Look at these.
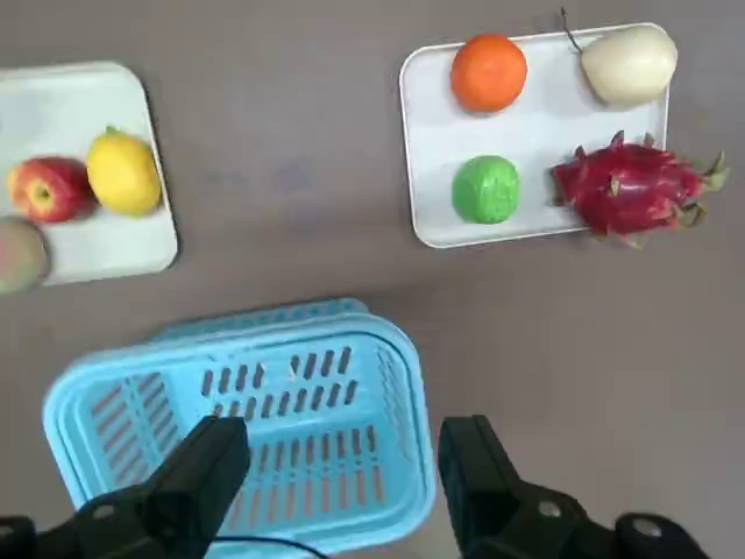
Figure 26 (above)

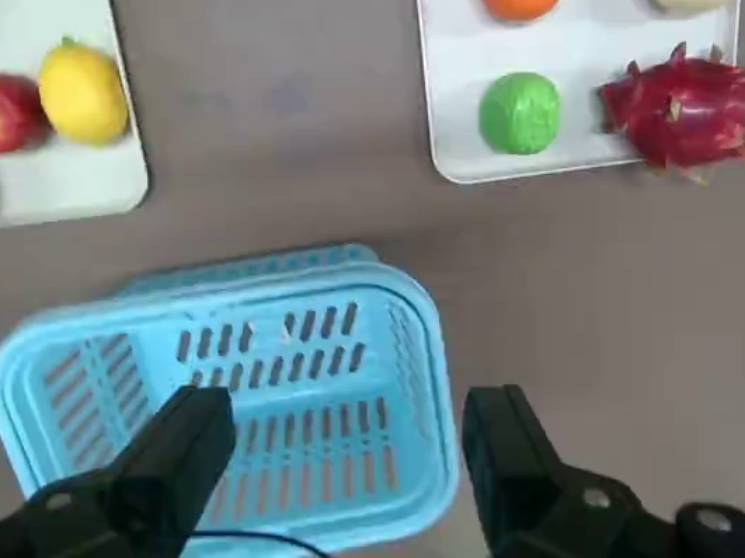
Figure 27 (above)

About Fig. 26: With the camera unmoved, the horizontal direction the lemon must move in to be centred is right.
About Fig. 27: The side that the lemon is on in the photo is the left.
